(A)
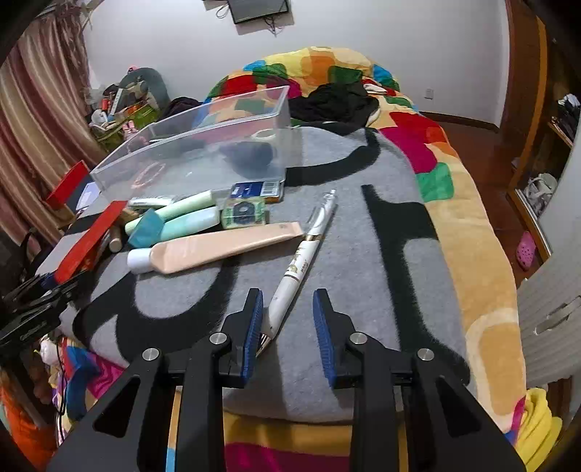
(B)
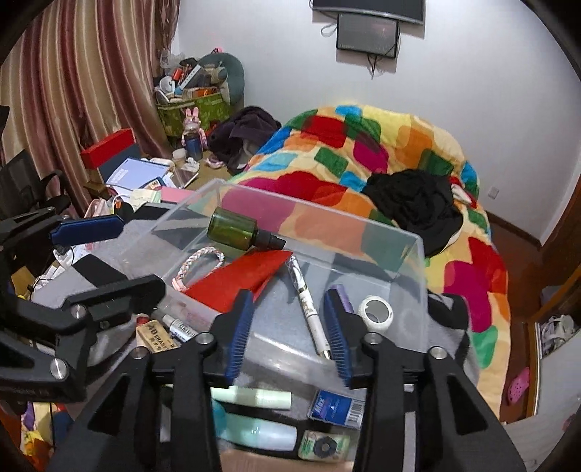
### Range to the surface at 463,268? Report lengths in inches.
It's about 15.4 inches away.

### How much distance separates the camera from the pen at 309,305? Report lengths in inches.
8.4 inches, roughly.

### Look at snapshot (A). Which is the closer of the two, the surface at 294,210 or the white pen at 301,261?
The white pen at 301,261 is the nearer one.

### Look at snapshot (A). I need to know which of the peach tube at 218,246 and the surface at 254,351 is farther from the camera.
The peach tube at 218,246, I'd say.

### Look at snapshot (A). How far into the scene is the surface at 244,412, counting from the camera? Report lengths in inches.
Approximately 3.9 inches.

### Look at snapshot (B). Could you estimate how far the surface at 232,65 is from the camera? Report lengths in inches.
I'd estimate 52.6 inches.

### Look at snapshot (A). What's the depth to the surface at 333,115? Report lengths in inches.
The surface at 333,115 sits about 22.5 inches away.

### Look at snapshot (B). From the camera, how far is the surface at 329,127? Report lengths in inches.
Maybe 27.4 inches.

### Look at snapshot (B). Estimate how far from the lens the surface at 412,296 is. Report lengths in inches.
Roughly 6.7 inches from the viewpoint.

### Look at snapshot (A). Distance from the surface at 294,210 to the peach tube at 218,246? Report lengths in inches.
Estimated: 2.8 inches.

